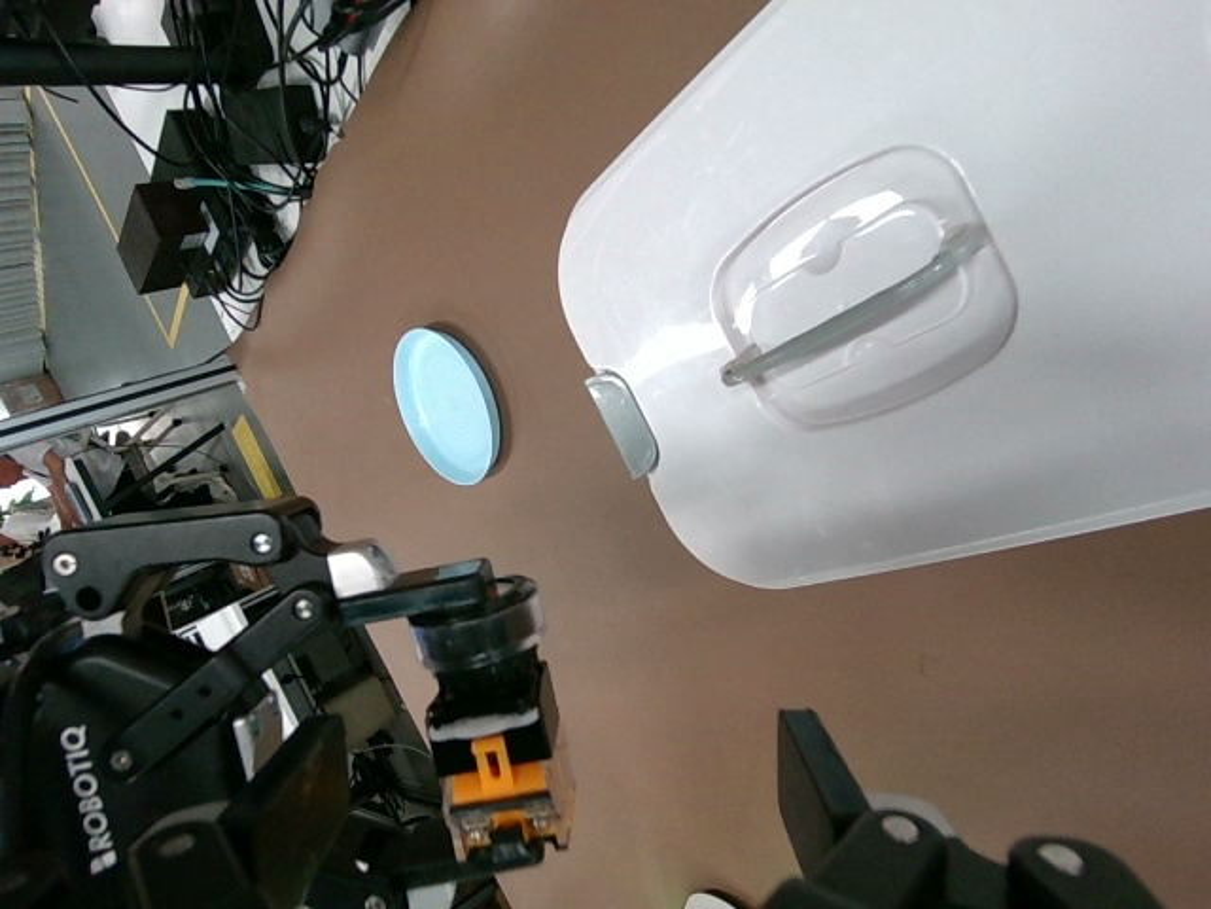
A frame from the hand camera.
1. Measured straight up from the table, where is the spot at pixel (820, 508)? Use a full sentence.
Relative to the table, the height of the spot at pixel (820, 508) is 142 mm.
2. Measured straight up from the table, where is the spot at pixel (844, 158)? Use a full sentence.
The spot at pixel (844, 158) is 147 mm above the table.
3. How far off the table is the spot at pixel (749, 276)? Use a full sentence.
The spot at pixel (749, 276) is 146 mm above the table.
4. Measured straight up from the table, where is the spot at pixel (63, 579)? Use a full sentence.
Measured up from the table, the spot at pixel (63, 579) is at 422 mm.
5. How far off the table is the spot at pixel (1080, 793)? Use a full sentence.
The spot at pixel (1080, 793) is 0 mm above the table.
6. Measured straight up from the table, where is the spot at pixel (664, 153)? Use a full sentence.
The spot at pixel (664, 153) is 148 mm above the table.
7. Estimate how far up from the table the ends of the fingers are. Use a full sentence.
To bring its tips level with the table, the hand must descend 361 mm.
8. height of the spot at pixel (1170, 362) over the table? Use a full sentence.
Relative to the table, the height of the spot at pixel (1170, 362) is 148 mm.
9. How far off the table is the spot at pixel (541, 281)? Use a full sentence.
The spot at pixel (541, 281) is 0 mm above the table.
